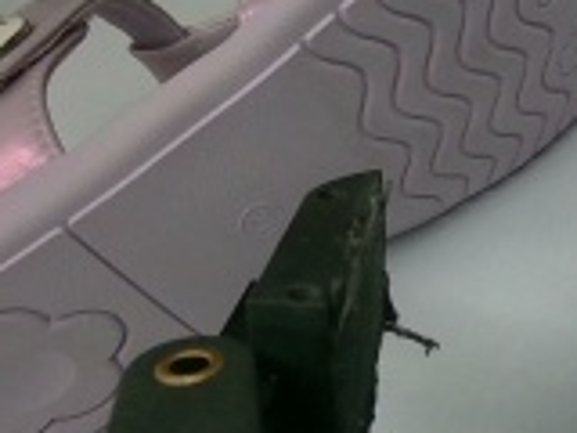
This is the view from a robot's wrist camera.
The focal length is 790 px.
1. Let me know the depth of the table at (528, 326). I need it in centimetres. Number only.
15.2
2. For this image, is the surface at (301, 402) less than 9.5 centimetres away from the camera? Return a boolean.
true
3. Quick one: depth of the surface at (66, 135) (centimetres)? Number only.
24.5
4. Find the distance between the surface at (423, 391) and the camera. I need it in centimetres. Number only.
15.3
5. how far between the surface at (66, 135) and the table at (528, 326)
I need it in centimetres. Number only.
15.0
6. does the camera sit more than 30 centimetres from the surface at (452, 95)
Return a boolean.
false
